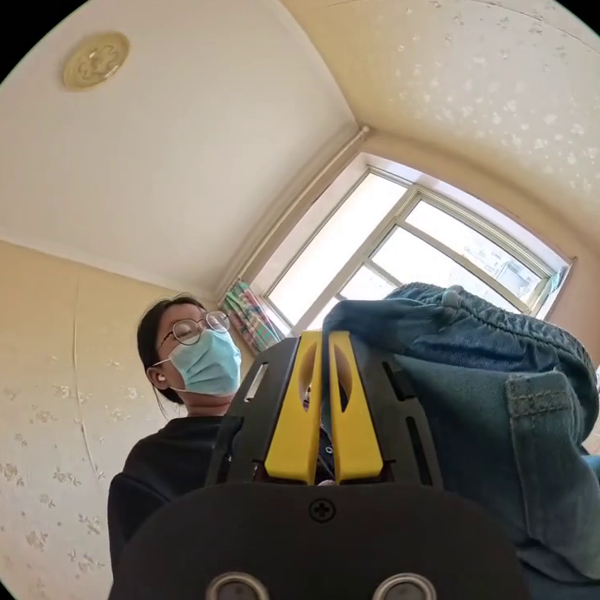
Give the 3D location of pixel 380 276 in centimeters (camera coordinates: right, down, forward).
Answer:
(69.2, -21.9, 189.2)

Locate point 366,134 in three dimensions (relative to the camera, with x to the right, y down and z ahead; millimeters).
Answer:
(658, -1811, 2069)

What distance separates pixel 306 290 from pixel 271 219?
0.852 m

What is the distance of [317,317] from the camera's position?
2.117m

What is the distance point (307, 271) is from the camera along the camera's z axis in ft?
7.821

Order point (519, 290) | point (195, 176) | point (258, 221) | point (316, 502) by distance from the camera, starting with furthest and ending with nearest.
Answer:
point (258, 221) > point (195, 176) > point (519, 290) > point (316, 502)

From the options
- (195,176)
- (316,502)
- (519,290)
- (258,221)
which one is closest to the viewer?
(316,502)

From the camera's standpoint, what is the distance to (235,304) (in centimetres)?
222.7

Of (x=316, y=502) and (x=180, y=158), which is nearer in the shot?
(x=316, y=502)

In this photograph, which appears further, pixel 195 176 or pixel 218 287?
pixel 218 287

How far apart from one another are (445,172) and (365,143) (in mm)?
944

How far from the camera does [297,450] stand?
0.191 ft

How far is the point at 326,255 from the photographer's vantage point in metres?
2.307

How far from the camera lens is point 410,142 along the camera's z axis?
1.784 metres

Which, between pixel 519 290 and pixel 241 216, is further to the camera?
pixel 241 216

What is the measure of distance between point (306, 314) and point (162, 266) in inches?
59.30

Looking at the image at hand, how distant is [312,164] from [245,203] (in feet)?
2.707

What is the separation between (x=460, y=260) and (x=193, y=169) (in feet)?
7.559

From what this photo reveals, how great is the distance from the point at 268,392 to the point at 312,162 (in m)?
2.657

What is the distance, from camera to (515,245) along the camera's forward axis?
127.5 cm

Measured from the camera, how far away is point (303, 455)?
56 millimetres

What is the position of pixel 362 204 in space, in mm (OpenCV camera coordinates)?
(627, -1013, 2244)

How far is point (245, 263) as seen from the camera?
2384 mm
